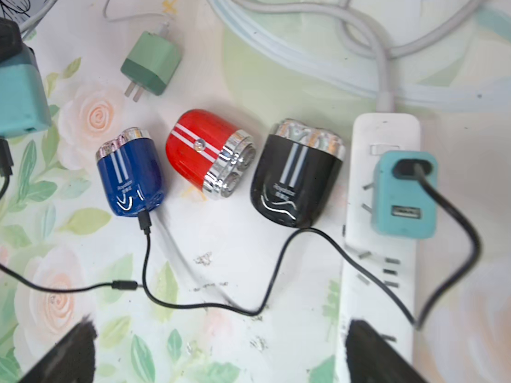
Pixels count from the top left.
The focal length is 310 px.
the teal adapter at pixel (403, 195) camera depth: 15.3cm
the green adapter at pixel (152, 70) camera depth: 29.0cm
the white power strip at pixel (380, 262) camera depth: 19.0cm
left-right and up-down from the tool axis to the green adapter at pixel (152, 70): 6.7cm to the left and 2.7cm up
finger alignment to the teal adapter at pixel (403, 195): 8.9cm to the right and 0.5cm up
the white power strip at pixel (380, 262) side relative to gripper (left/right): right
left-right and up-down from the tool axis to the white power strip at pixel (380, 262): 9.7cm to the right and 5.0cm down
